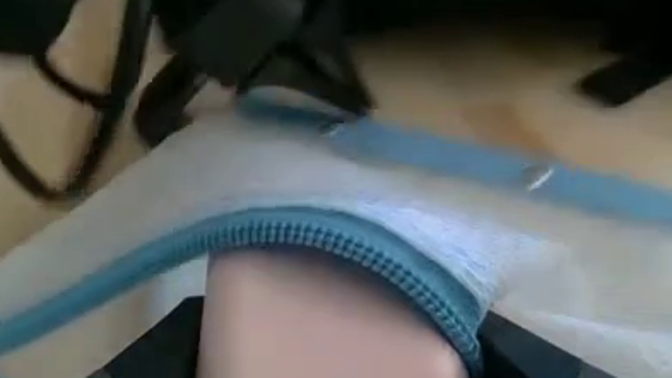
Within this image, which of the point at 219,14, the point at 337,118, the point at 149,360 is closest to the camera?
the point at 149,360

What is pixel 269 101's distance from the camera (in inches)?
12.94

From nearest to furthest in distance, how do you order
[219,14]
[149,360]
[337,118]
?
[149,360], [219,14], [337,118]

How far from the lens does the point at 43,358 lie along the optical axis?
203mm

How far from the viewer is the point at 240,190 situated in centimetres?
27.5

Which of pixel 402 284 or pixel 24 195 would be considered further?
pixel 24 195

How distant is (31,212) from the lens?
0.263m

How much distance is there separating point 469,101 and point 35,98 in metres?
0.270

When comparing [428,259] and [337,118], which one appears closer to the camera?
[428,259]

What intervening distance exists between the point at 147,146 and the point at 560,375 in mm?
257

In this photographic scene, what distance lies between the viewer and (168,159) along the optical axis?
29.2 centimetres

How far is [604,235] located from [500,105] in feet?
0.352

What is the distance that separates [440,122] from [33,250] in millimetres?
225

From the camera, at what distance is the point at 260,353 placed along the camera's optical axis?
7.6cm

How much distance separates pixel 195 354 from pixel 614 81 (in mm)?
341

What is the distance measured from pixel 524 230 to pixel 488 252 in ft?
0.078

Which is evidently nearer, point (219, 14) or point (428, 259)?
point (428, 259)

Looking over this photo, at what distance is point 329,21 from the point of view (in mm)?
277

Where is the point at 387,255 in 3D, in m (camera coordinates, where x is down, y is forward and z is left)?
(0.010, 0.084, -0.007)

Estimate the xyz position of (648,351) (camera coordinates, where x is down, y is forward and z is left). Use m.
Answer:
(0.061, 0.215, -0.116)

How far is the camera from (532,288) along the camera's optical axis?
23.7 cm

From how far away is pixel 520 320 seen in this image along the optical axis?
22.2cm

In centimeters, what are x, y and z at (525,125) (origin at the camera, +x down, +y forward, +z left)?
(-3.4, 32.2, -10.4)
